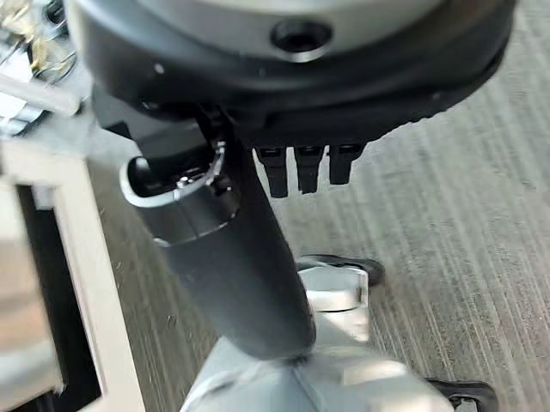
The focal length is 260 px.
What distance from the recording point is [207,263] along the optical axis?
74 millimetres

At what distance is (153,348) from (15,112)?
82.0 cm

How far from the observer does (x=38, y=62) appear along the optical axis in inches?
34.01

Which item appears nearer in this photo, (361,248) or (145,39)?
(145,39)

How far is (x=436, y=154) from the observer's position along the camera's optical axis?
0.525 m

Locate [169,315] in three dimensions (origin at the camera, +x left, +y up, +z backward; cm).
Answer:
(27.6, -26.4, -69.1)

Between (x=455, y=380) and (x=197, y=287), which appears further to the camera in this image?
(x=455, y=380)

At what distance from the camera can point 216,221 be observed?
2.60 inches

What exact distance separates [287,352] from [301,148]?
0.081 m

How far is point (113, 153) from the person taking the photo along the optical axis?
76.5cm

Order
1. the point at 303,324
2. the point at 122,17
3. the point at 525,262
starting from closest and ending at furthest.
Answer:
the point at 122,17 < the point at 303,324 < the point at 525,262

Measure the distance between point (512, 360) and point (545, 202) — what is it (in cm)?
30.6

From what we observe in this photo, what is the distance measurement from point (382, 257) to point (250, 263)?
53.7 cm

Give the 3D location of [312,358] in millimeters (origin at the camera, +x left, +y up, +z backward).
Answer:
(-20, -75, -137)

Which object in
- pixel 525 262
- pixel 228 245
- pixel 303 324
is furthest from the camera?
pixel 525 262

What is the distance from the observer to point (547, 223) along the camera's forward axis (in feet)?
1.559

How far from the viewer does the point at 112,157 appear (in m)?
0.765

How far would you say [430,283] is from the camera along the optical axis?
0.527 m

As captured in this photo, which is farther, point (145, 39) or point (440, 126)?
point (440, 126)

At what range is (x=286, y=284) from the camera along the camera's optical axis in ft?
0.292

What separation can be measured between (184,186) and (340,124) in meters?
0.042

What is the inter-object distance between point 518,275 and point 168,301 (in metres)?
0.780

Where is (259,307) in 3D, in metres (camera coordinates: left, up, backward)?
(0.005, -0.031, -0.087)
